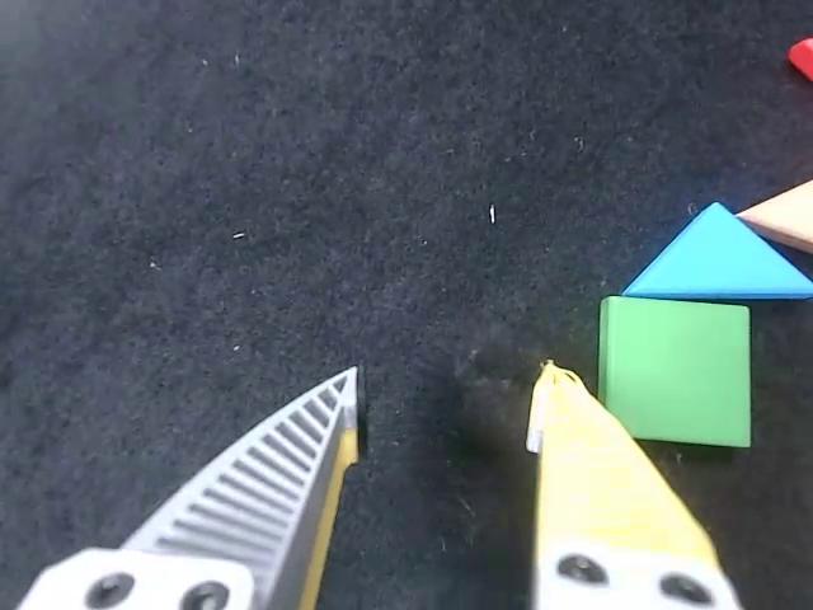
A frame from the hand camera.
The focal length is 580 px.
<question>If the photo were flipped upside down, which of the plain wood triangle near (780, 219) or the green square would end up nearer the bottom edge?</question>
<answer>the plain wood triangle</answer>
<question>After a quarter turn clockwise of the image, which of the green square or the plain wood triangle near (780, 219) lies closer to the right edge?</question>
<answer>the plain wood triangle</answer>
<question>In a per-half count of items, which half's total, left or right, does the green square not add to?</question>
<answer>left</answer>
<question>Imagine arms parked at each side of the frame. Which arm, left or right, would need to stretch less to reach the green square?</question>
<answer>right</answer>
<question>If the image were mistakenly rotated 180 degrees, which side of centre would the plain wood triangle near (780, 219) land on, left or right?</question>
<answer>left</answer>
